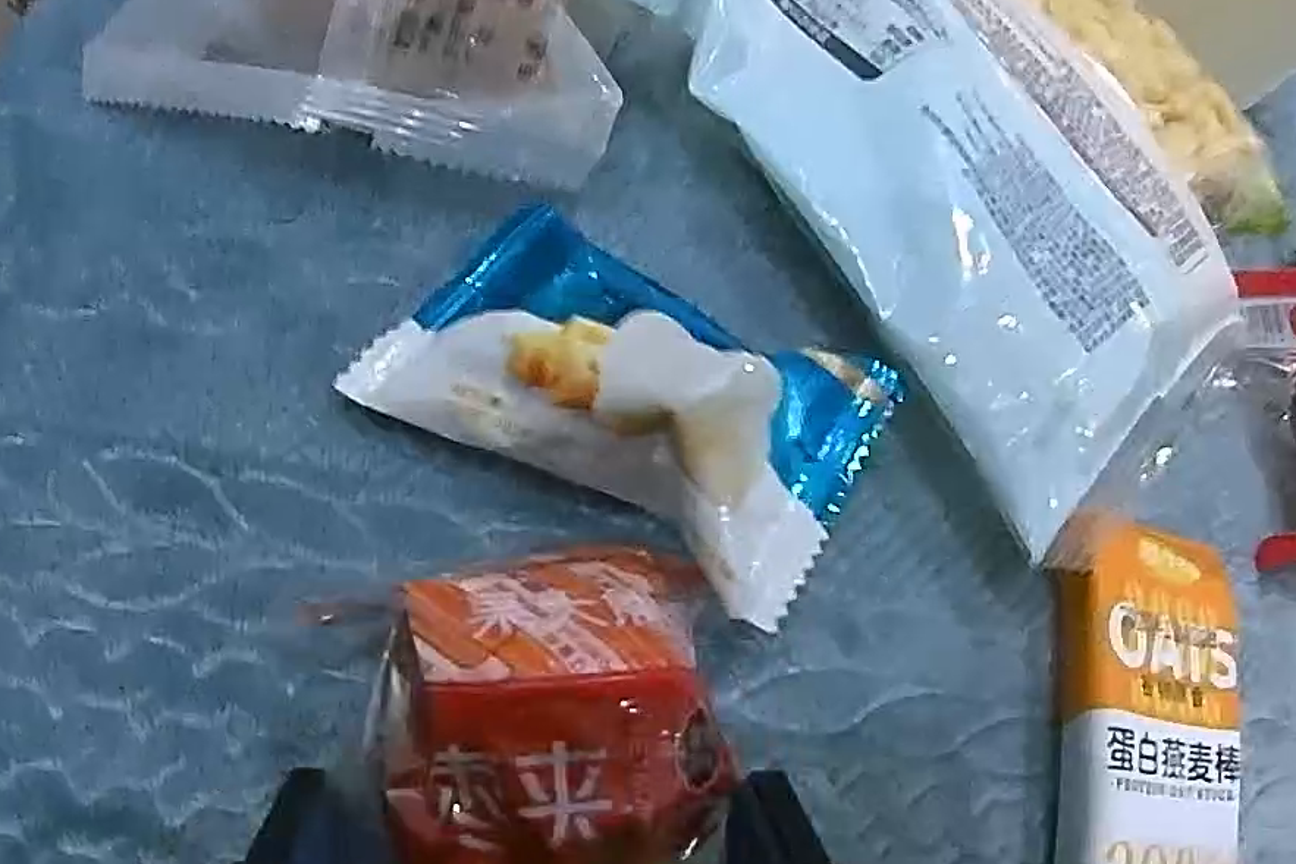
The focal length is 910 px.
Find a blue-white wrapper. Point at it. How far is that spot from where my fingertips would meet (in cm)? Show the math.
Where the fingertips would meet: at (521, 801), depth ≈ 13.1 cm
Blue-white wrapper: at (549, 354), depth ≈ 12.5 cm
Ahead = object depth − fingertip depth = 12.5 − 13.1 = -0.6 cm
Right of the fingertips ≈ 0.4 cm
Down from the fingertips ≈ -6.5 cm
Distance = √(ahead² + right² + down²) = √((-0.6)² + 0.4² + (-6.5)²) = 6.5 cm
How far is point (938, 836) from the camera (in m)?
0.134
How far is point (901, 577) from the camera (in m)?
0.147
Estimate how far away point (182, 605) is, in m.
0.129
